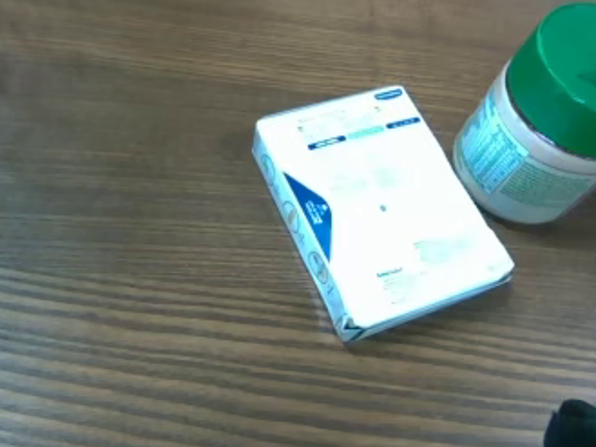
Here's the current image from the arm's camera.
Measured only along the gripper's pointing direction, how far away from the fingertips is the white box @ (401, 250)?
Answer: The white box @ (401, 250) lies ahead of the gripper tips, along the gripper axis, by 0.152 meters.
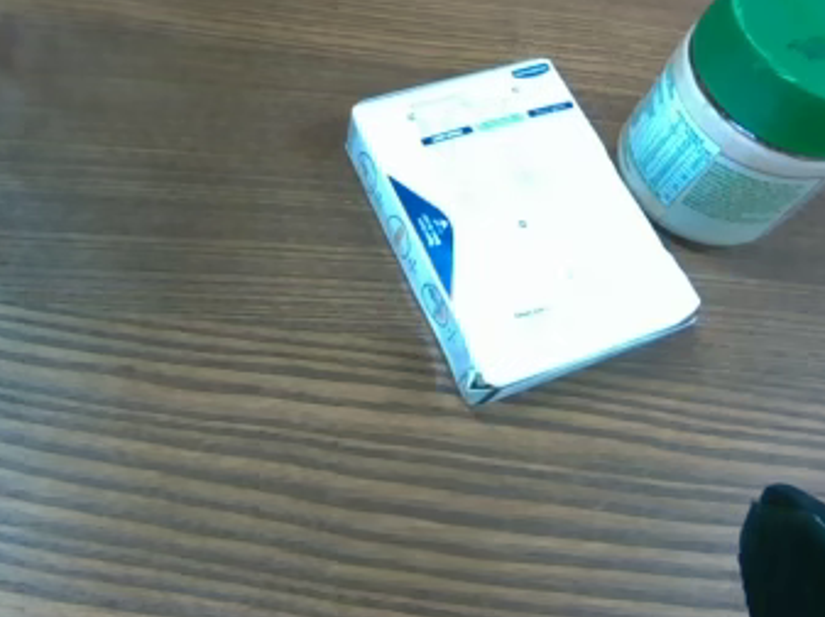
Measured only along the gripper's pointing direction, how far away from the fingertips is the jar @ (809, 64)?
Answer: The jar @ (809, 64) lies ahead of the gripper tips, along the gripper axis, by 0.151 meters.
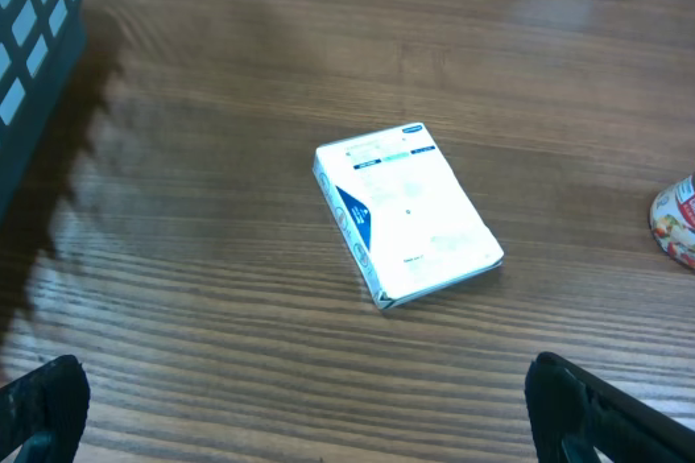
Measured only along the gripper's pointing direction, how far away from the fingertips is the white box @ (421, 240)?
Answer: The white box @ (421, 240) lies ahead of the gripper tips, along the gripper axis, by 0.150 meters.
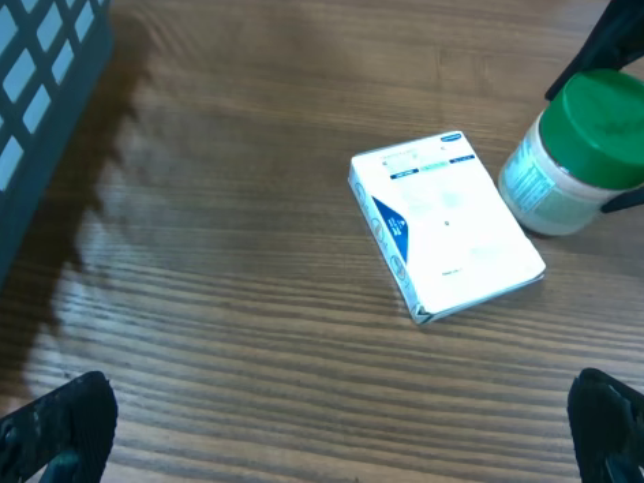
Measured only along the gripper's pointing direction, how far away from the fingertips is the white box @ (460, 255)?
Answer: The white box @ (460, 255) lies ahead of the gripper tips, along the gripper axis, by 0.149 meters.
